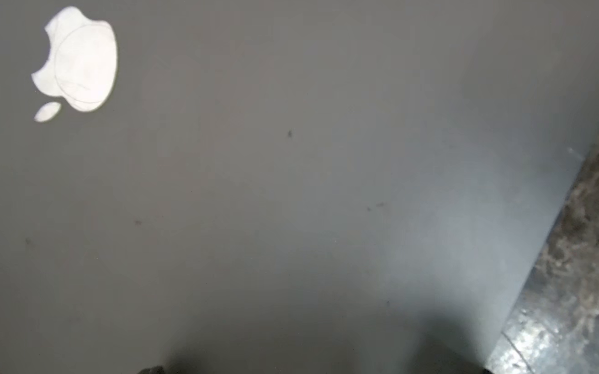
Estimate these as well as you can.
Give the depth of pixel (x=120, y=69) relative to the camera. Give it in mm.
Approximately 106 millimeters.
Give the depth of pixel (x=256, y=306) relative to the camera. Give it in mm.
Approximately 93 millimeters.
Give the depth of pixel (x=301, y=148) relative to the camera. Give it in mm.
Approximately 93 millimeters.
